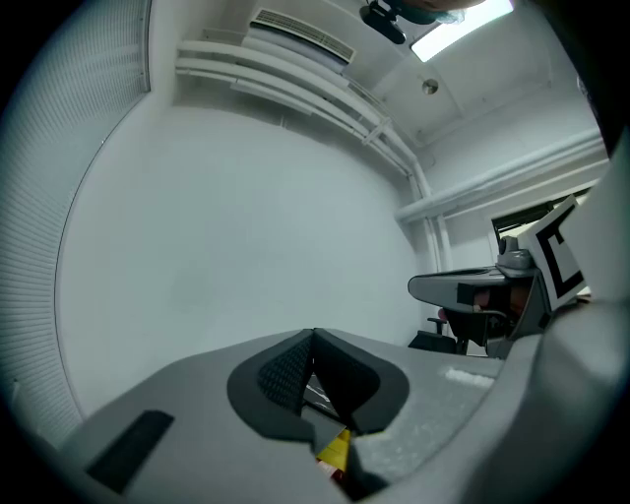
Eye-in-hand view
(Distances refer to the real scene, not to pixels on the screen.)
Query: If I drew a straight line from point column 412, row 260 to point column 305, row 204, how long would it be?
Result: 1.735 m
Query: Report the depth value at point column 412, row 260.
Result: 1.903 m
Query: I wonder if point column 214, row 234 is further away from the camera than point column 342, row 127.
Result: No
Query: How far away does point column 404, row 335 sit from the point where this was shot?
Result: 1.468 m
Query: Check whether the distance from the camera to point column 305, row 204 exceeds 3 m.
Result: No
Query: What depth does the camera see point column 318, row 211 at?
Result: 1.188 m
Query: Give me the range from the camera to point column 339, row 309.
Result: 1.081 m
